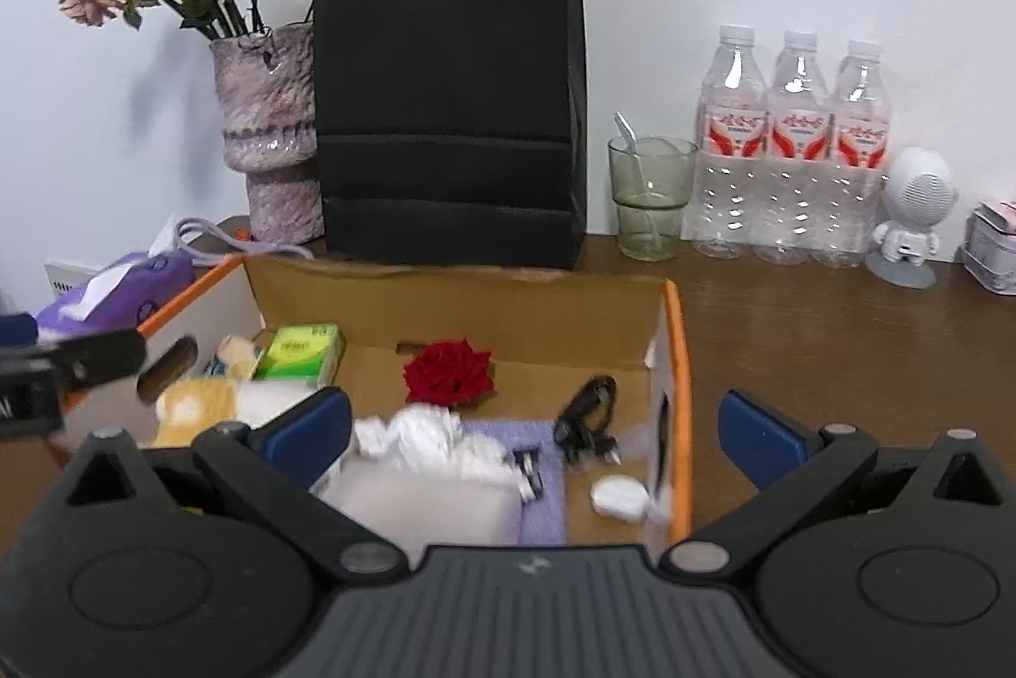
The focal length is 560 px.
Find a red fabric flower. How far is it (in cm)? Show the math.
Pixel: (448, 374)
Edges: (405, 378), (488, 369)
Span in the image = sqrt((488 - 405)**2 + (378 - 369)**2) = 83 px
True span ~ 5.3 cm
Distance from the camera = focal length * true span / span in the image = 560 * 5.3 / 83 = 35.8 cm
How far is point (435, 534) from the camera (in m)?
0.202
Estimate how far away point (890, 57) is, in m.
0.461
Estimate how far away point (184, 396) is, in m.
0.260
